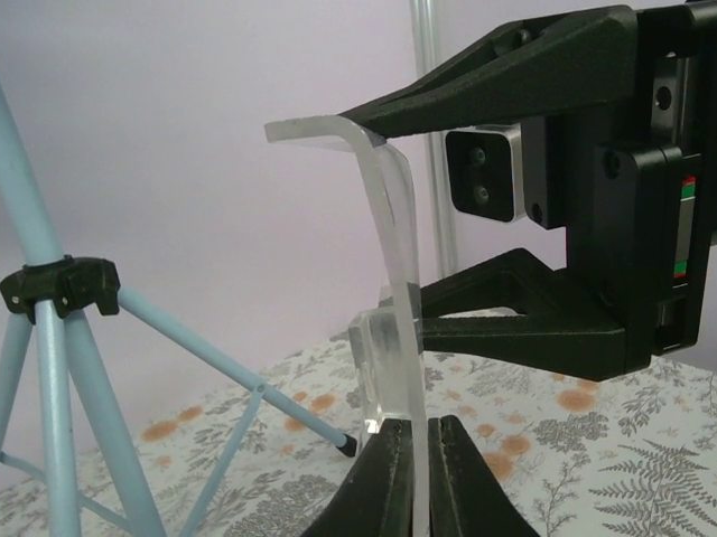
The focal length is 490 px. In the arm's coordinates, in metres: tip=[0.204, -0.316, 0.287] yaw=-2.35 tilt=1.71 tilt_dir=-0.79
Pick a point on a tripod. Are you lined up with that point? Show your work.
Tripod: pixel (59, 284)
Going straight down, the gripper lands: below the image
Offset right in the image: about -0.212 m
Offset up in the image: about 0.180 m
Image right, in the arm's axes = (cos(yaw), sin(yaw)) = (cos(-2.35), sin(-2.35)) = (-0.703, -0.711)
Image up, in the arm's axes = (-sin(yaw), cos(yaw)) = (0.711, -0.703)
Move = offset right * image right + offset up * image up = -0.212 * (-0.703, -0.711) + 0.180 * (0.711, -0.703) = (0.277, 0.024) m
New position = tip + move = (0.204, -0.316) + (0.277, 0.024) = (0.481, -0.292) m
Length of the move = sqrt(0.277^2 + 0.024^2) = 0.278 m
Lined up (within 0.02 m)? 0.278 >= 0.02, so no
